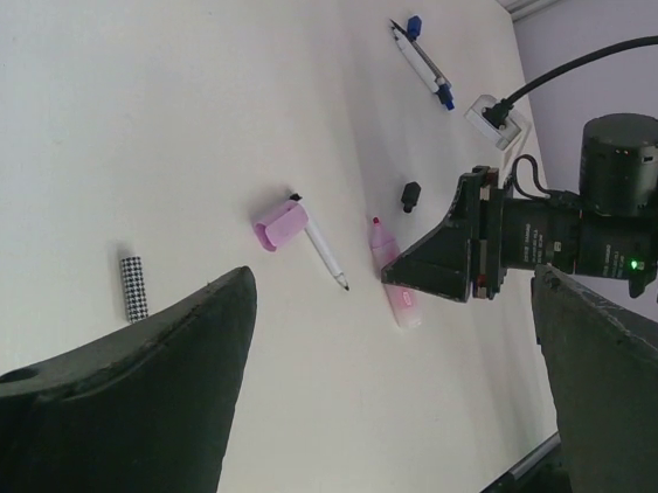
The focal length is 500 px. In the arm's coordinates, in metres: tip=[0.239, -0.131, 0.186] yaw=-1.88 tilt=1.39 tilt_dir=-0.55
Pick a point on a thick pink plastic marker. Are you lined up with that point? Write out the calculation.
Thick pink plastic marker: at (383, 244)
Where the gripper would land if lowered vertically: (108, 334)
Gap right in the image ≈ 0.219 m
Gap up in the image ≈ 0.108 m
Image right, in the arm's axes = (cos(yaw), sin(yaw)) = (cos(-1.88), sin(-1.88)) = (-0.304, -0.953)
Image up, in the arm's axes = (-sin(yaw), cos(yaw)) = (0.953, -0.304)
Move = gap right · image right + gap up · image up = 0.219 · (-0.304, -0.953) + 0.108 · (0.953, -0.304) = (0.036, -0.242) m
Target = tip + move = (0.239, -0.131) + (0.036, -0.242) = (0.275, -0.373) m
Length of the move = √(0.036² + (-0.242)²) = 0.245 m
Lined up (within 0.02 m)? 0.245 ≥ 0.02, so no
